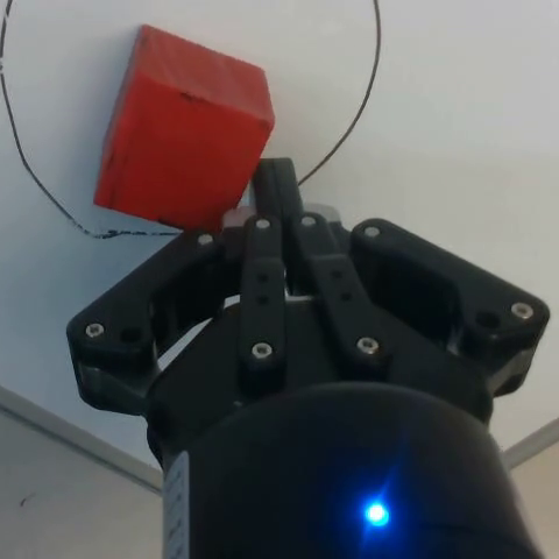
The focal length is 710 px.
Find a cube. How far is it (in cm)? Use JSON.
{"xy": [181, 128], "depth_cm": 22.6}
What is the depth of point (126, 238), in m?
0.32
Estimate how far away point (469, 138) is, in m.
0.29
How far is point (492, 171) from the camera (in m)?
0.30
